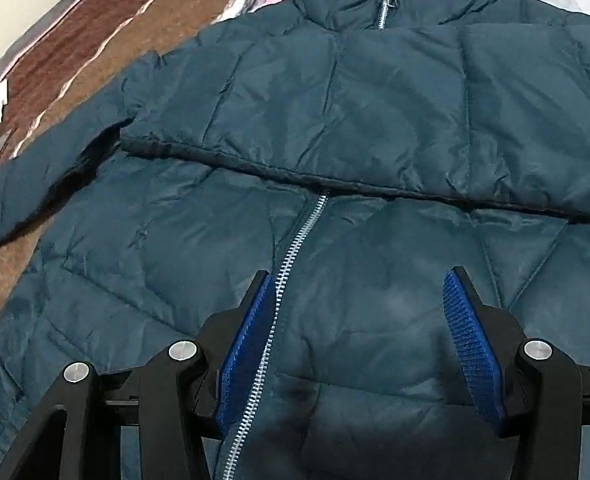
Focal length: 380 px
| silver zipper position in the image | (296,249) |
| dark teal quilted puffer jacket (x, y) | (365,186) |
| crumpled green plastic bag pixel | not in frame |
